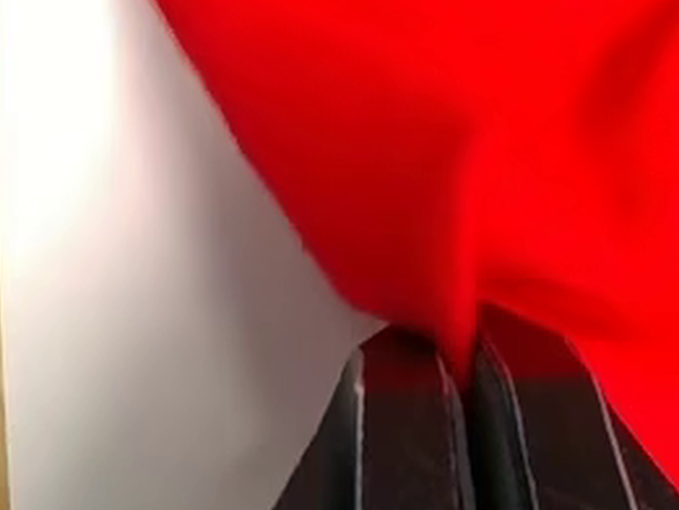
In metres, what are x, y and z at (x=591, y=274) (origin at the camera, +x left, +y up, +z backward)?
(-0.026, -0.002, -0.105)

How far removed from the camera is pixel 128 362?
12.6 centimetres

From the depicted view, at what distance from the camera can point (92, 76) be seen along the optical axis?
14.1 cm

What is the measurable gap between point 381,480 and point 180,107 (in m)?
0.08

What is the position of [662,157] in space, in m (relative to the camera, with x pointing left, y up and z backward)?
(-0.035, 0.011, -0.109)

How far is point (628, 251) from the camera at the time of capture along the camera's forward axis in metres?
0.11

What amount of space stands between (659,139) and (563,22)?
21 millimetres

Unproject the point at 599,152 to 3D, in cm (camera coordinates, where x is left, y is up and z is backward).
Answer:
(-2.9, 1.1, -11.2)

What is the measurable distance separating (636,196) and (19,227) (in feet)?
0.25

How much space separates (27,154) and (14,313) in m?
0.02

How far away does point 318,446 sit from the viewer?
74 millimetres

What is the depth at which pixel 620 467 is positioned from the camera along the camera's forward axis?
2.68 inches

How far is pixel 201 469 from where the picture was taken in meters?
0.12

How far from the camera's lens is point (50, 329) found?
129 millimetres

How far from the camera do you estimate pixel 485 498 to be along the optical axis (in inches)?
2.73

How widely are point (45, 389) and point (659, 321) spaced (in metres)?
0.07

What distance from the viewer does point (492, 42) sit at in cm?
12.1
